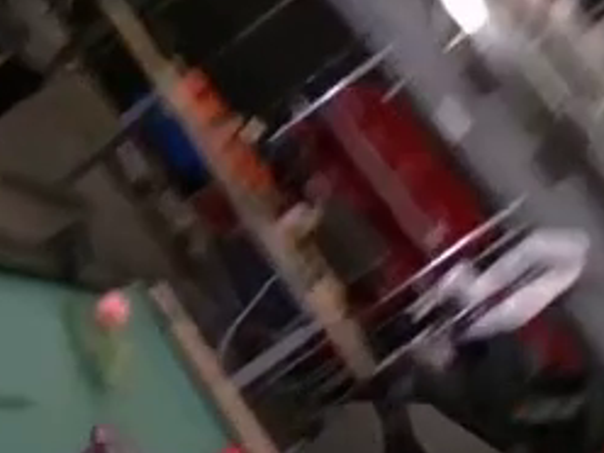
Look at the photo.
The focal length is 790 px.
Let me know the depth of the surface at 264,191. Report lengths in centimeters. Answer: approximately 312.5cm
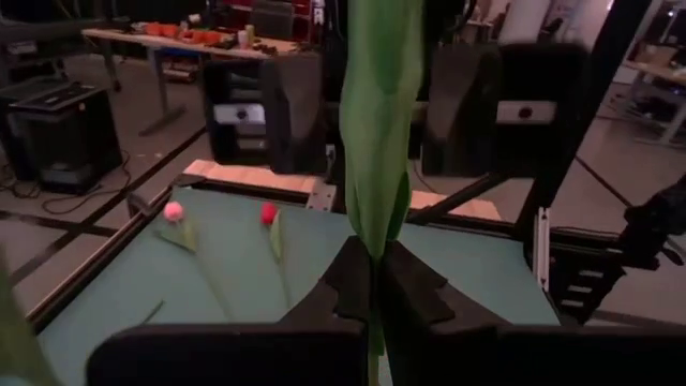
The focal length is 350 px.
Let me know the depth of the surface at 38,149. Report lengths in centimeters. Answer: approximately 197.1cm
